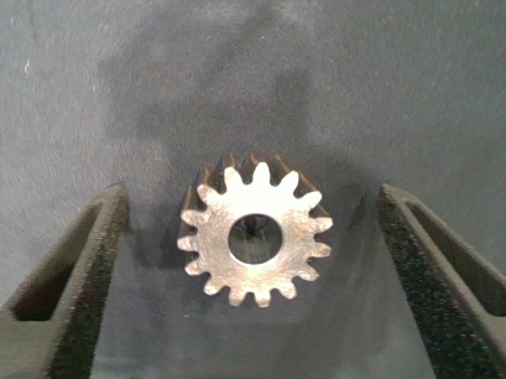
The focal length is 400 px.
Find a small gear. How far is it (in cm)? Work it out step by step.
Pixel: (228, 202)
Endpoints: (180, 226), (319, 233)
Apparent span = sqrt((319 - 180)**2 + (233 - 226)**2) = 139 px
Physical span ~ 3.8 cm
Distance from the camera = focal length * physical span / apparent span = 400 * 3.8 / 139 = 10.9 cm
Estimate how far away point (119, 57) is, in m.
0.117
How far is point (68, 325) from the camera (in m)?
0.076
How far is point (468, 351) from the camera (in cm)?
7.7
